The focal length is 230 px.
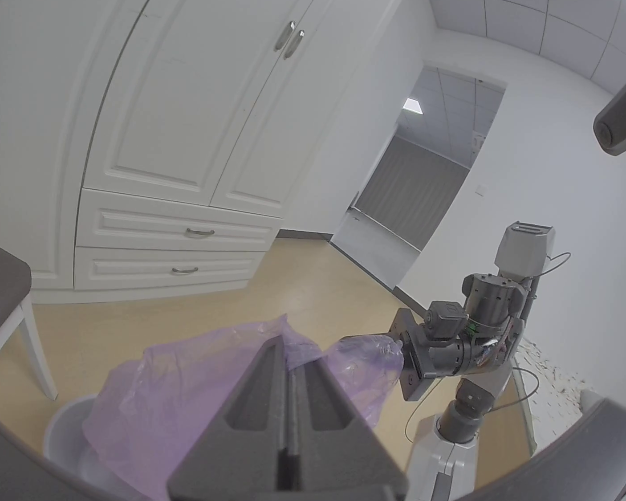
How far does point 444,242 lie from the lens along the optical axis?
81.33 inches

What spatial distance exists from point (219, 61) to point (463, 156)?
247.79 inches

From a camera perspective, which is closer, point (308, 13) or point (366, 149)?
point (308, 13)

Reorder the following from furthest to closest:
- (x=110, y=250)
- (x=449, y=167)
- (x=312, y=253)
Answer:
(x=449, y=167) > (x=312, y=253) > (x=110, y=250)

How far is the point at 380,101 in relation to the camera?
190.1cm

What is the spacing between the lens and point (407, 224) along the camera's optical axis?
587.5 cm

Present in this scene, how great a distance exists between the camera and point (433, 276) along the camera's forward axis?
6.948ft

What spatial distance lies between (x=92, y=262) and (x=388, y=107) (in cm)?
259.5

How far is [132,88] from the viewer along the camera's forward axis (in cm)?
34.5

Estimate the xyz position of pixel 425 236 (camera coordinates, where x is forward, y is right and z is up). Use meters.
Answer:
(5.762, 2.946, 0.310)

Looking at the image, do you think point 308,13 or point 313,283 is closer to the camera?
point 308,13

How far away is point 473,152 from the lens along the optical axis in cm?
439.9

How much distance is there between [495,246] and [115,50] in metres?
2.56

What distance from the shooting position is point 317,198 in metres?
2.15

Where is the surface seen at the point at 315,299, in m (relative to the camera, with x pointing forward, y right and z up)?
(1.493, 0.015, -0.320)

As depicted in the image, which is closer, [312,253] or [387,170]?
[312,253]

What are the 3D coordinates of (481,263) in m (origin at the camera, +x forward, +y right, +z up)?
(1.849, 1.517, -0.148)

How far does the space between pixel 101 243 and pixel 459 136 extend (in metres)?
5.74

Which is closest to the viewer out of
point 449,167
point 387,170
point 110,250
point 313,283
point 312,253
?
point 110,250

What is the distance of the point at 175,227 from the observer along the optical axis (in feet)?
2.19

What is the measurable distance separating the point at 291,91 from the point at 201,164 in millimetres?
384

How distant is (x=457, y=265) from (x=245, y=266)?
1.90 metres

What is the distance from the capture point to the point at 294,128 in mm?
768
